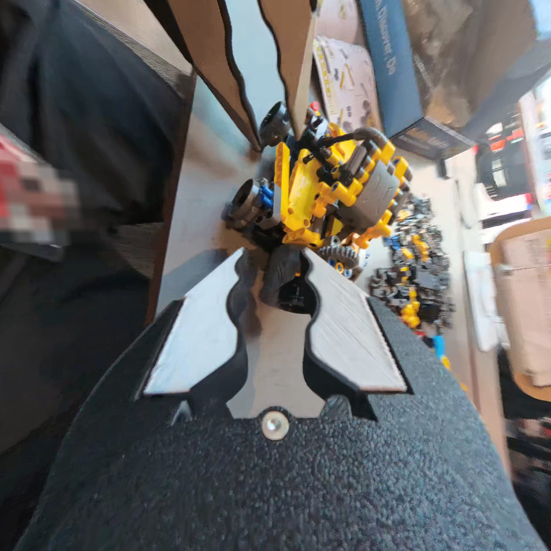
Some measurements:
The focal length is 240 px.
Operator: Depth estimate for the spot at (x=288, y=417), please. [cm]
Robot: 5.4 centimetres
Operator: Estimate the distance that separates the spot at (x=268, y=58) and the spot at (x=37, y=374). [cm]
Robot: 34.2 centimetres
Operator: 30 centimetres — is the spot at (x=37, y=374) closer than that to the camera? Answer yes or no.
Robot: yes
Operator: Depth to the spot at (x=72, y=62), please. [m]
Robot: 0.221 metres
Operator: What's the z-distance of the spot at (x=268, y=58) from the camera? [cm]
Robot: 22.8 centimetres
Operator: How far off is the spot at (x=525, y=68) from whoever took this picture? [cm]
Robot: 26.5 centimetres
